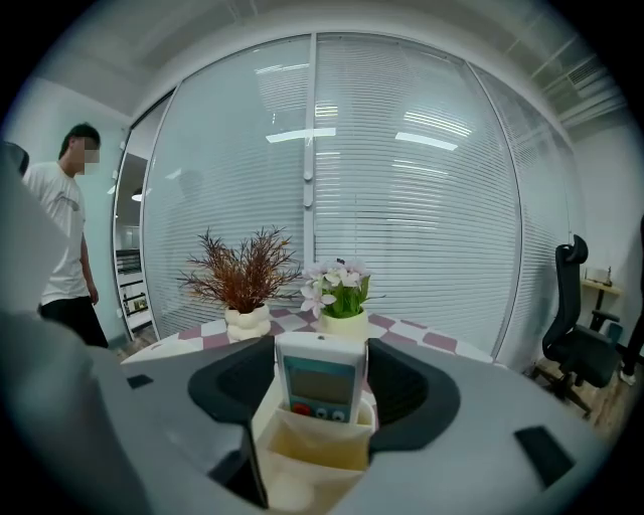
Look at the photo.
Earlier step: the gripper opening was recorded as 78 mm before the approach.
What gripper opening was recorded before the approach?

The recorded gripper opening was 78 mm.

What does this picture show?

A gripper is positioned around a white handheld device with a small screen, in front of two potted plants on a table in an office.

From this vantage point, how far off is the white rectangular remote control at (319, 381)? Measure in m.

0.08

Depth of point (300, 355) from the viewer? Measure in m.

0.08

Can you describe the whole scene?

A fisheye view shows an office with glass partitions covered by blinds, and a table holding two potted plants and a white device with a screen close to a dark gripper. A person in a white T-shirt stands on the left near a doorway. A black office chair is on the right.

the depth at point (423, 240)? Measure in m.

0.49

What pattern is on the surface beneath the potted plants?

It has a checked pattern of pinkish-purple and white squares.

